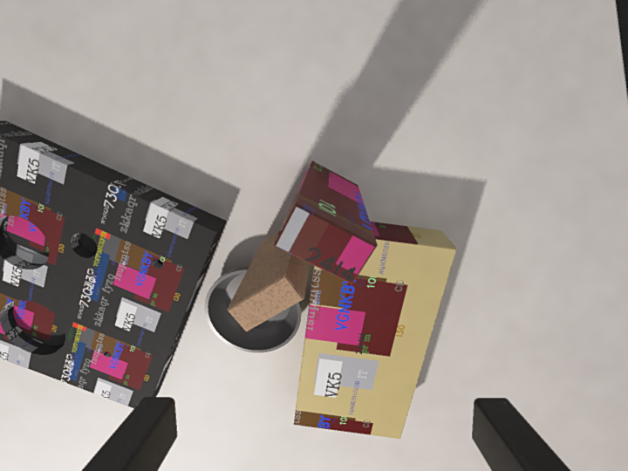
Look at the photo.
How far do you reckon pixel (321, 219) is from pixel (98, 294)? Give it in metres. 0.197
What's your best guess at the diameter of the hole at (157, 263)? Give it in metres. 0.007
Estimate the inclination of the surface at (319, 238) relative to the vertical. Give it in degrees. 90
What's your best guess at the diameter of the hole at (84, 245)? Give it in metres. 0.018
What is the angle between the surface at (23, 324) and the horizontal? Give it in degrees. 1
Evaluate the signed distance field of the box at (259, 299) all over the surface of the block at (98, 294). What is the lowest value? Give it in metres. 0.028
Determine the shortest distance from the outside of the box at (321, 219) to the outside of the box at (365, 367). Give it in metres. 0.006
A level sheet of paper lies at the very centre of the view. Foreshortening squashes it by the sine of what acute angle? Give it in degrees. 69
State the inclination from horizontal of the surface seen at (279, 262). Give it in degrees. 90
